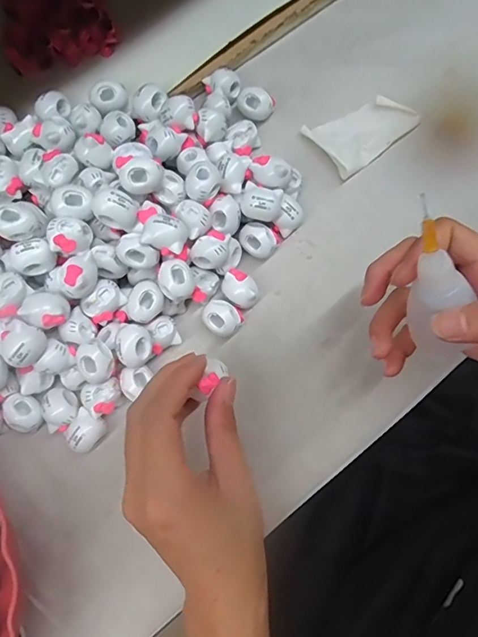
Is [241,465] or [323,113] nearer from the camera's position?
[241,465]

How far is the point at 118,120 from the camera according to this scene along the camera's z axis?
0.295m

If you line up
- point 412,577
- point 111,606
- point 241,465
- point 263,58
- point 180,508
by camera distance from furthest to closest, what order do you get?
point 263,58 > point 412,577 > point 111,606 > point 241,465 > point 180,508

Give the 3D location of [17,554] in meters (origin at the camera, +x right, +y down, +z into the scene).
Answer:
(-0.134, 0.142, 0.270)

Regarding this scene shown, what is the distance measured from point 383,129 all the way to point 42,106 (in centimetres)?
23.7

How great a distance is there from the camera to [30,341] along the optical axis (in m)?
0.250

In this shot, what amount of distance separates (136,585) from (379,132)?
0.342 meters

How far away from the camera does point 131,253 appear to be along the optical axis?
0.874 ft

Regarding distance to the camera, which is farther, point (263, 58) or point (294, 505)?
point (263, 58)

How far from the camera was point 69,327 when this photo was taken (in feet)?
0.872

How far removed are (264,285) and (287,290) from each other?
16 millimetres

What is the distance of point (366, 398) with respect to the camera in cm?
28.8

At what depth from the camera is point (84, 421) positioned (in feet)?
0.886

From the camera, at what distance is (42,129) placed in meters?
0.286

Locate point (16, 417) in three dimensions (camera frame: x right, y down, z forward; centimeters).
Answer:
(-13.5, 6.0, 27.0)

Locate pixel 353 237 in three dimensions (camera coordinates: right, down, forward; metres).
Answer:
(0.079, -0.056, 0.309)

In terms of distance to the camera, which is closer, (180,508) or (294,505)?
(180,508)

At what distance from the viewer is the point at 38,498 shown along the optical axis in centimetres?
27.9

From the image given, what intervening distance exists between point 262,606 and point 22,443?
17.4cm

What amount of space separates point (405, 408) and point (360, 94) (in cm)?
22.8

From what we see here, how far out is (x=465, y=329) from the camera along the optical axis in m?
0.208

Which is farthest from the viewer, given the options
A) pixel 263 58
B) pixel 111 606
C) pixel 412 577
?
pixel 263 58

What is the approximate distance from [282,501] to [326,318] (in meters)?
0.118
